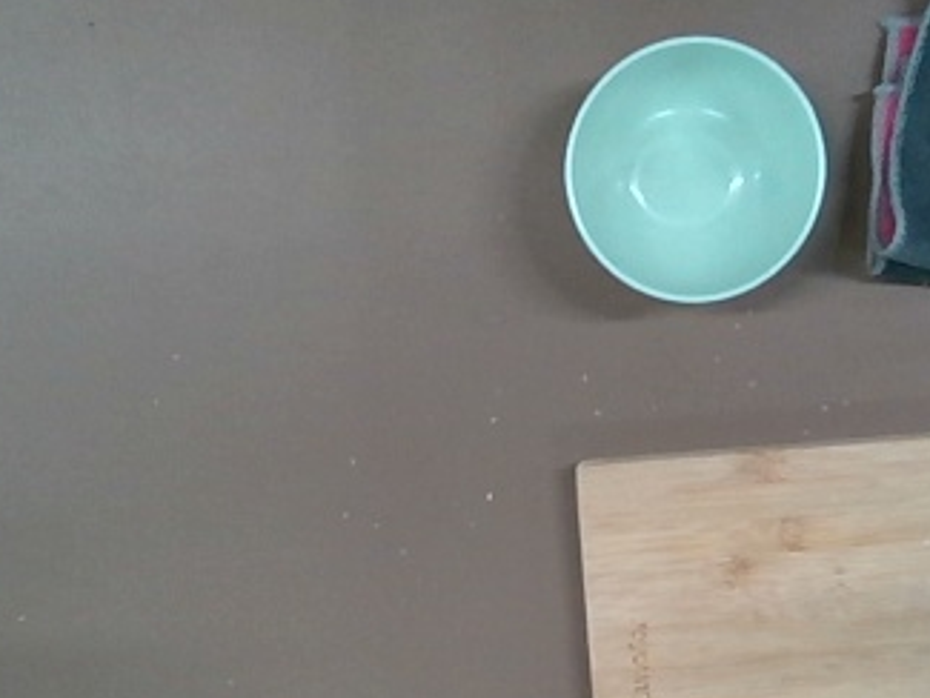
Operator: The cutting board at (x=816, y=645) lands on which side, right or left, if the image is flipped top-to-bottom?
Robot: right
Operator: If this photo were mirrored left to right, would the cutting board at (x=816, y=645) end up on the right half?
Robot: no
